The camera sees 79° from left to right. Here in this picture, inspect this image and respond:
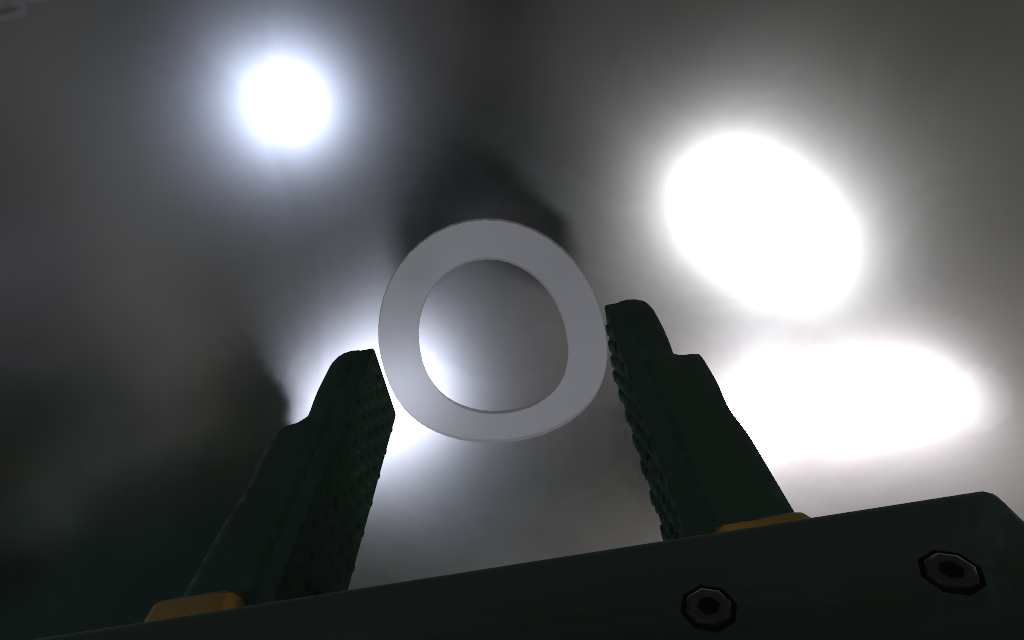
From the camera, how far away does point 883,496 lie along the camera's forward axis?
21.5 centimetres

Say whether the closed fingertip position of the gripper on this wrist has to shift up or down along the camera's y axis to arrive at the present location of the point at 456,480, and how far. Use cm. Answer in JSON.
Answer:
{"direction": "down", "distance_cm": 4.4}

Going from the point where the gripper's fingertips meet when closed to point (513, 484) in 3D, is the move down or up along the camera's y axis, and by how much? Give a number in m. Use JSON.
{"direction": "down", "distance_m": 0.045}

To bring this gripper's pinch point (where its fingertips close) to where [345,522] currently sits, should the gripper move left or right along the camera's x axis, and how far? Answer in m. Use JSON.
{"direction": "left", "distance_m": 0.026}

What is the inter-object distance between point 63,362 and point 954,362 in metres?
0.271

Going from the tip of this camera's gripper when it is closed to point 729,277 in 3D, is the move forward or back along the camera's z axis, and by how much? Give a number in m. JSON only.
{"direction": "forward", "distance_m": 0.027}

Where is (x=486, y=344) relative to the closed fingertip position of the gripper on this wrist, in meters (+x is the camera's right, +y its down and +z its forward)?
(-0.004, -0.003, 0.036)

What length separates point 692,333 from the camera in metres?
0.187

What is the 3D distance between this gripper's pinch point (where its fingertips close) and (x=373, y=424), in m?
0.033

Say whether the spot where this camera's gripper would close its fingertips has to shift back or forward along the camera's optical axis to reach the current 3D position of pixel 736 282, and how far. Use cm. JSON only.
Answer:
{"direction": "forward", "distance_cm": 2.8}

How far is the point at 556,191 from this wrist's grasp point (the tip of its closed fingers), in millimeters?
50

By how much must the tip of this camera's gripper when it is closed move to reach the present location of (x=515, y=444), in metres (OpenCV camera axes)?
(0.005, 0.030, 0.052)

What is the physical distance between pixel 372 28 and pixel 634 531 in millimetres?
178

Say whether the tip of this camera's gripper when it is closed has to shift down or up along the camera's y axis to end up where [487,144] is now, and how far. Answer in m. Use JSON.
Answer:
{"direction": "up", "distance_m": 0.056}

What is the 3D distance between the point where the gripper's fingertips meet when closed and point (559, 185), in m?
0.052

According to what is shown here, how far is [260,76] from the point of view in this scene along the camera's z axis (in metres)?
0.156

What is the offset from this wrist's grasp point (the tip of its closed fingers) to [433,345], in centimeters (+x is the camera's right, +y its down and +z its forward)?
(-2.0, -0.2, 3.6)

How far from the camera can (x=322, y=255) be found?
17.6 cm

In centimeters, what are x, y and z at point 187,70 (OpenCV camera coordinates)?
(-8.0, -6.2, 15.5)

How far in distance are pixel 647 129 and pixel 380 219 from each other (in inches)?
2.95
